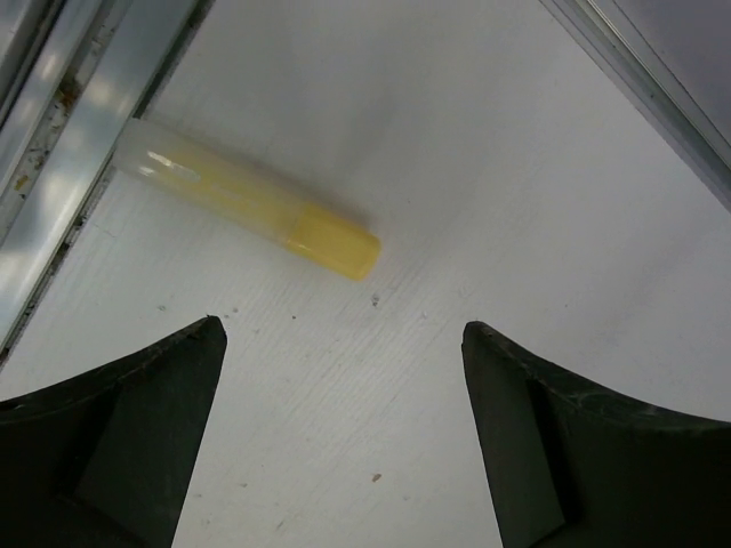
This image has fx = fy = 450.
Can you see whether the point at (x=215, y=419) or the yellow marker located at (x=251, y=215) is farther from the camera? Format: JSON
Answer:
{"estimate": "point at (x=215, y=419)"}
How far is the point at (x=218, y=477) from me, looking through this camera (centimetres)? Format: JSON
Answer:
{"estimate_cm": 25.6}
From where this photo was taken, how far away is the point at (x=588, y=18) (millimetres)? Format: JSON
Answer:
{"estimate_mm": 205}
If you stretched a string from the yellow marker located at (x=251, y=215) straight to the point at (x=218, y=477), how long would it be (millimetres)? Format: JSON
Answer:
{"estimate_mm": 160}
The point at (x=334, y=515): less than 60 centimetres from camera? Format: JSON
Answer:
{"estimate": true}
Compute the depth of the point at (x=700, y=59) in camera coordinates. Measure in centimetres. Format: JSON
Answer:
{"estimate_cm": 21.8}
